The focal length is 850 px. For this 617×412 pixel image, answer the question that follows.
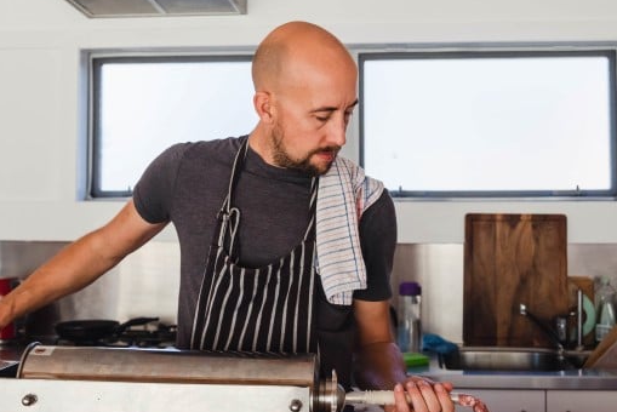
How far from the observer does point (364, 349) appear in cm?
189

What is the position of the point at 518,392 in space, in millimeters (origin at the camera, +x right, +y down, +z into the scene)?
(669, 595, 2743)

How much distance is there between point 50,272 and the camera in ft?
6.17

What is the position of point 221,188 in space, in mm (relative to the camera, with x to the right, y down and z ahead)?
(-198, -40, 1929)

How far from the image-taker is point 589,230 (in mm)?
3276

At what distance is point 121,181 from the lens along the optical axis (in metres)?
3.56

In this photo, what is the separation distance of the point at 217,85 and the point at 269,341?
1977 mm

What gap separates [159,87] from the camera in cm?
356

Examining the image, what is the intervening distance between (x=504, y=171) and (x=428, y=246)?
0.44m

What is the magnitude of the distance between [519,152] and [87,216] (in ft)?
5.72

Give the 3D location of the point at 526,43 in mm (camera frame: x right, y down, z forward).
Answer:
(842, -630, 3336)

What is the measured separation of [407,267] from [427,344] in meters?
0.32

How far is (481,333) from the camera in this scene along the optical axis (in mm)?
3294

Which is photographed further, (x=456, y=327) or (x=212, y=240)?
(x=456, y=327)

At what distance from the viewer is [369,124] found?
137 inches

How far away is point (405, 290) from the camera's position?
325 centimetres

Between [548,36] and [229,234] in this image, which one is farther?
[548,36]

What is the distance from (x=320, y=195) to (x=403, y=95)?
1.73 metres

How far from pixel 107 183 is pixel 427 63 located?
141cm

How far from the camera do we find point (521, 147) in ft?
11.3
